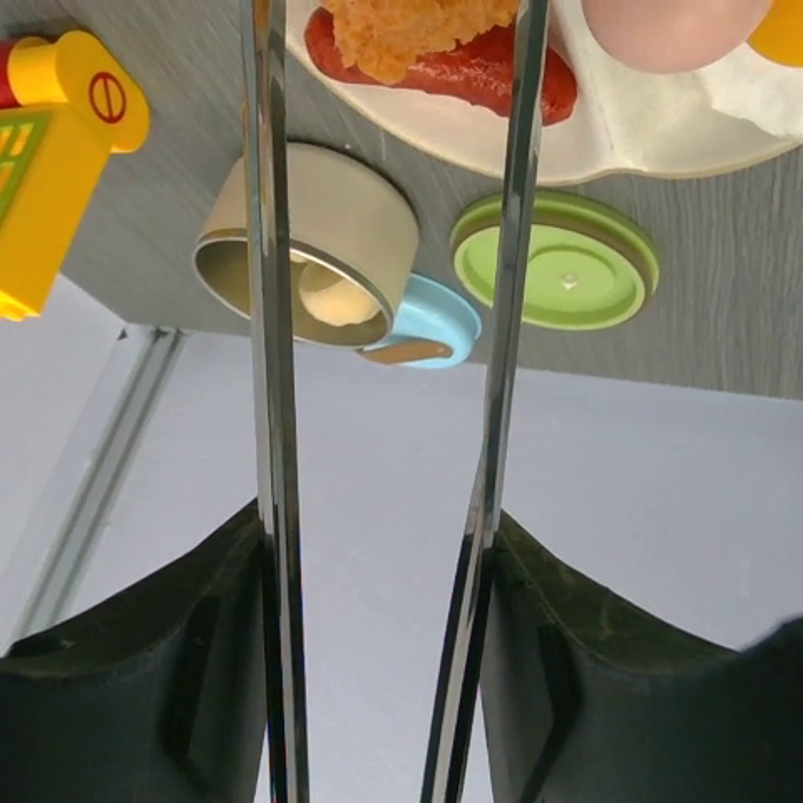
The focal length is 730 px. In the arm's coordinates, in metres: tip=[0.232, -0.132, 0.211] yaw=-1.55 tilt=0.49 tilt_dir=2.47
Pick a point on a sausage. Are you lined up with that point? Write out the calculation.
Sausage: pixel (484, 71)
Going straight down, the gripper lands: above the picture
Error right in the picture: about -0.016 m
Error up in the picture: about -0.045 m
Picture right, in the arm's axes = (cos(yaw), sin(yaw)) = (cos(-1.55), sin(-1.55)) = (0.021, -1.000)
Picture up, in the arm's axes = (-sin(yaw), cos(yaw)) = (1.000, 0.021)
Move = error right * picture right + error up * picture up = -0.016 * (0.021, -1.000) + (-0.045) * (1.000, 0.021) = (-0.045, 0.015) m
New position = tip + move = (0.232, -0.132) + (-0.045, 0.015) = (0.187, -0.117) m
Distance to move = sqrt((-0.045)^2 + 0.015^2) = 0.047 m
Lined up (within 0.02 m)? 0.047 >= 0.02, so no
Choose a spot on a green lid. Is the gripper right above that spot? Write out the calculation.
Green lid: pixel (554, 258)
Going straight down, the gripper lands: above the picture
Error right in the picture: about 0.033 m
Error up in the picture: about -0.192 m
Picture right, in the arm's axes = (cos(yaw), sin(yaw)) = (cos(-1.55), sin(-1.55)) = (0.021, -1.000)
Picture up, in the arm's axes = (-sin(yaw), cos(yaw)) = (1.000, 0.021)
Move = error right * picture right + error up * picture up = 0.033 * (0.021, -1.000) + (-0.192) * (1.000, 0.021) = (-0.191, -0.037) m
New position = tip + move = (0.232, -0.132) + (-0.191, -0.037) = (0.041, -0.169) m
Distance to move = sqrt((-0.191)^2 + (-0.037)^2) = 0.195 m
Lined up (within 0.02 m)? 0.195 >= 0.02, so no
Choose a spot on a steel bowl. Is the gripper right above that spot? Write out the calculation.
Steel bowl: pixel (348, 201)
Going straight down, the gripper lands: above the picture
Error right in the picture: about -0.074 m
Error up in the picture: about -0.162 m
Picture right, in the arm's axes = (cos(yaw), sin(yaw)) = (cos(-1.55), sin(-1.55)) = (0.021, -1.000)
Picture up, in the arm's axes = (-sin(yaw), cos(yaw)) = (1.000, 0.021)
Move = error right * picture right + error up * picture up = -0.074 * (0.021, -1.000) + (-0.162) * (1.000, 0.021) = (-0.164, 0.071) m
New position = tip + move = (0.232, -0.132) + (-0.164, 0.071) = (0.068, -0.061) m
Distance to move = sqrt((-0.164)^2 + 0.071^2) = 0.179 m
Lined up (within 0.02 m)? 0.179 >= 0.02, so no
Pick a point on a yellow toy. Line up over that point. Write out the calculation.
Yellow toy: pixel (14, 176)
Going straight down, the gripper lands: above the picture
Error right in the picture: about -0.214 m
Error up in the picture: about -0.128 m
Picture right, in the arm's axes = (cos(yaw), sin(yaw)) = (cos(-1.55), sin(-1.55)) = (0.021, -1.000)
Picture up, in the arm's axes = (-sin(yaw), cos(yaw)) = (1.000, 0.021)
Move = error right * picture right + error up * picture up = -0.214 * (0.021, -1.000) + (-0.128) * (1.000, 0.021) = (-0.132, 0.211) m
New position = tip + move = (0.232, -0.132) + (-0.132, 0.211) = (0.100, 0.079) m
Distance to move = sqrt((-0.132)^2 + 0.211^2) = 0.249 m
Lined up before the move (within 0.02 m)? 0.249 >= 0.02, so no
